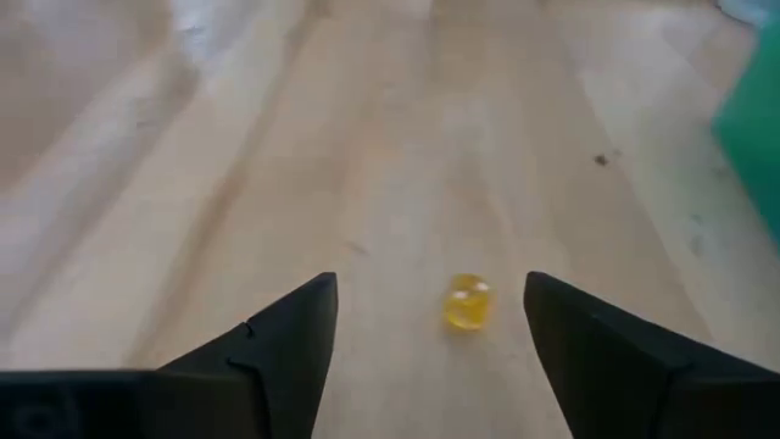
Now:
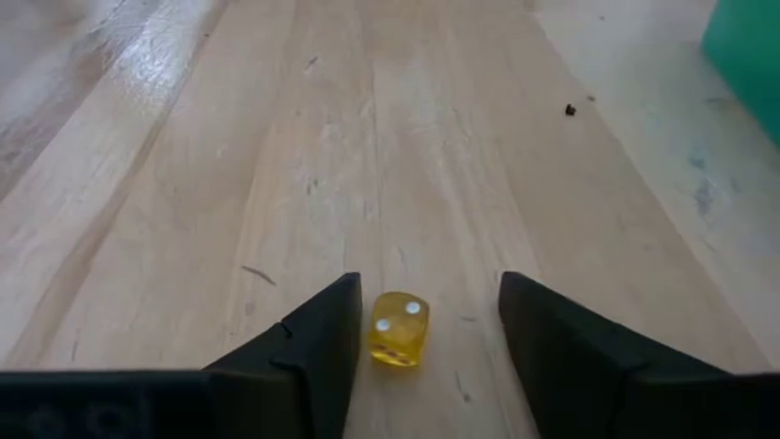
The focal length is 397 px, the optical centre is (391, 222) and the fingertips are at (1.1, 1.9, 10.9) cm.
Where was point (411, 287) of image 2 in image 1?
[473, 274]
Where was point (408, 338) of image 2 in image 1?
[475, 308]
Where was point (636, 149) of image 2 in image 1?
[649, 200]
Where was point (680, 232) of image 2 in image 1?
[676, 268]
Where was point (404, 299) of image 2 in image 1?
[474, 279]
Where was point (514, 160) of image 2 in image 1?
[552, 192]
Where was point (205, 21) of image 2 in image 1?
[293, 33]
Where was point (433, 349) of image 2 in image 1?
[494, 318]
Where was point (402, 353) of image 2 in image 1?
[469, 318]
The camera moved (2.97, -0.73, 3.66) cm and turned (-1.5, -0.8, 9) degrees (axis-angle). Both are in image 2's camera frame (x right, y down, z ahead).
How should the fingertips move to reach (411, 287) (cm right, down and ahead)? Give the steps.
Same point in image 1: (473, 274)
Lens distortion: small
With the camera's turn undone = (473, 274) rotated by (1.5, 0.8, -9) degrees = (485, 250)
Shift in x = 485 - 411 = 74 px
Pixels from centre = 485 - 391 = 94 px
Depth = (focal length * move right - pixels from centre * move ahead) / shift = (397 * 2.97 - 94 * 3.66) / 74 = (1179.09 - 344.04) / 74 = 835.05 / 74 = 11.3 cm
Right of the camera = (x - centre x) * depth / focal length = (411 - 391) * 11.3 / 397 = 0.6 cm
Down from the camera = (y - centre y) * depth / focal length = (287 - 222) * 11.3 / 397 = 1.9 cm
From the fingertips = (right, down, depth) - fingertips = (0.6, 1.9, 11.3) - (1.1, 1.9, 10.9) = (-0.5, 0.0, 0.4) cm
Is that point where the fingertips would close? yes
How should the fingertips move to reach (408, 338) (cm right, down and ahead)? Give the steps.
Same point in image 1: (475, 308)
Lens distortion: small
With the camera's turn undone = (475, 308) rotated by (1.5, 0.8, -9) degrees = (492, 283)
Shift in x = 492 - 408 = 84 px
Pixels from centre = 492 - 391 = 101 px
Depth = (focal length * move right - pixels from centre * move ahead) / shift = (397 * 2.97 - 101 * 3.66) / 84 = (1179.09 - 369.66) / 84 = 809.43 / 84 = 9.6 cm
Right of the camera = (x - centre x) * depth / focal length = (408 - 391) * 9.6 / 397 = 0.4 cm
Down from the camera = (y - centre y) * depth / focal length = (338 - 222) * 9.6 / 397 = 2.8 cm
From the fingertips = (right, down, depth) - fingertips = (0.4, 2.8, 9.6) - (1.1, 1.9, 10.9) = (-0.7, 0.9, -1.3) cm
Is that point where the fingertips would close? yes
